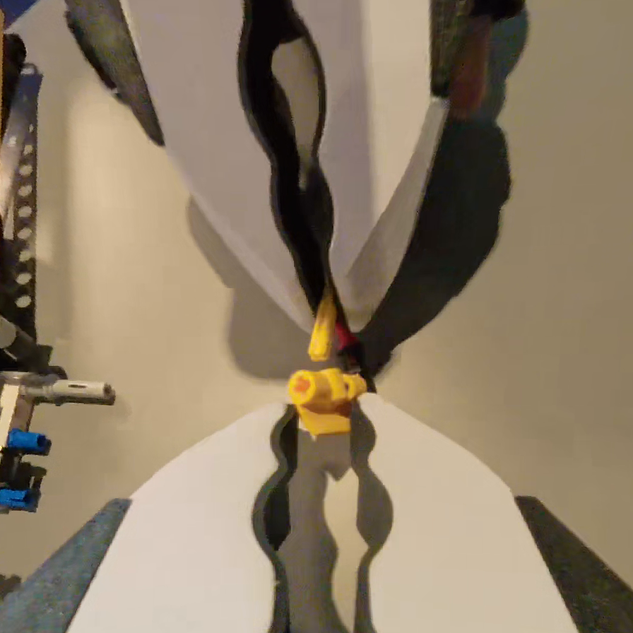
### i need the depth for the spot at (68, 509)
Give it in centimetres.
approximately 15.0 cm

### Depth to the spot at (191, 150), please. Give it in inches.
approximately 5.5 in

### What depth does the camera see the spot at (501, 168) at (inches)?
approximately 7.3 in

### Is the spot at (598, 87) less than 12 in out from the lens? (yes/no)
yes

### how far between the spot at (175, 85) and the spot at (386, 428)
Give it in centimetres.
approximately 8.5 cm

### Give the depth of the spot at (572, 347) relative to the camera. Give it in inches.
approximately 6.1 in

